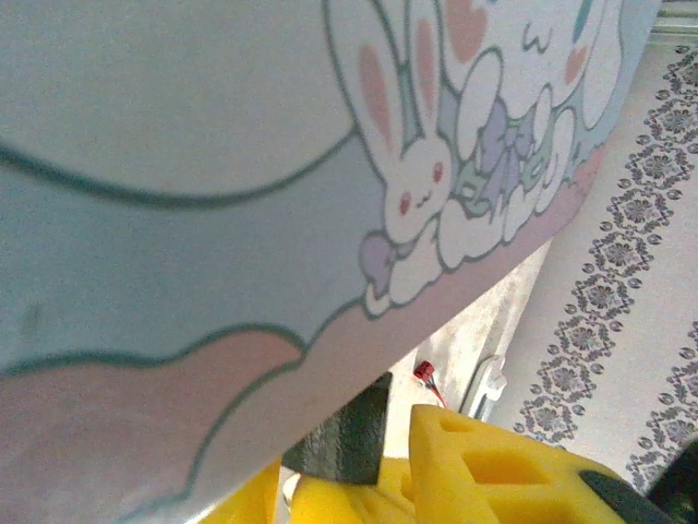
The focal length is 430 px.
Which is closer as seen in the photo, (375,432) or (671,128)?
(375,432)

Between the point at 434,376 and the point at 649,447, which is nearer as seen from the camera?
the point at 434,376

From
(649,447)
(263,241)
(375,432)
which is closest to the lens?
(263,241)

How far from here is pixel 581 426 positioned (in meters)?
0.56

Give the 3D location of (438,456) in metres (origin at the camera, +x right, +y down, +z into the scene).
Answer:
(0.015, 0.030, 0.068)

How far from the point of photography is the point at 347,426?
0.10 meters

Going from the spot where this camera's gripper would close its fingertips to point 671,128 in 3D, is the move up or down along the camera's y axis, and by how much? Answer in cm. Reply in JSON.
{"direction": "up", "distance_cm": 20.8}

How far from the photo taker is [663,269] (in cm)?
52.7

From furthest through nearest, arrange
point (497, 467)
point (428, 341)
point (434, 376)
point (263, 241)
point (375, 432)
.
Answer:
point (434, 376), point (428, 341), point (375, 432), point (497, 467), point (263, 241)

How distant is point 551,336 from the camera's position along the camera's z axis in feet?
1.92

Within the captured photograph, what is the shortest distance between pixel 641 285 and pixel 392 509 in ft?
1.86

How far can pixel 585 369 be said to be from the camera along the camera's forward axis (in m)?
0.56

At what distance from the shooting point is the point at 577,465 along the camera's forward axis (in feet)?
0.21

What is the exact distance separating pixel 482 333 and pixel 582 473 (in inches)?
14.28

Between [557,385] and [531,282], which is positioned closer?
[531,282]

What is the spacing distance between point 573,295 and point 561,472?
23.07 inches

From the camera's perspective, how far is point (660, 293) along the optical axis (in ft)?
1.73

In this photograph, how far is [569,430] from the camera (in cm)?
56.2

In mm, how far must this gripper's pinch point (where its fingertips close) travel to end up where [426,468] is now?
25

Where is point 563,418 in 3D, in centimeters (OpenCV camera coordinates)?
(29.6, 20.4, 56.8)

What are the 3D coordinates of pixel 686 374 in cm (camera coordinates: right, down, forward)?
(41.0, 13.0, 50.4)

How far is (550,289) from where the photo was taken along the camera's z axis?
593 millimetres

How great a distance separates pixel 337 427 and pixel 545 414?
57.9cm

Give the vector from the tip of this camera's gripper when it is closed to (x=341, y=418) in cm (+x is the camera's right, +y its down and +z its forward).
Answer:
(-0.1, 0.1, 0.4)

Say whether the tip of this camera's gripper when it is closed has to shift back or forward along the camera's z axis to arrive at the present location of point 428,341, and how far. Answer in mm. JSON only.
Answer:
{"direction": "forward", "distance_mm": 200}

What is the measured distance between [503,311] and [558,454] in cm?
40.2

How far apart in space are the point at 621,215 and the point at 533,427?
30.6 cm
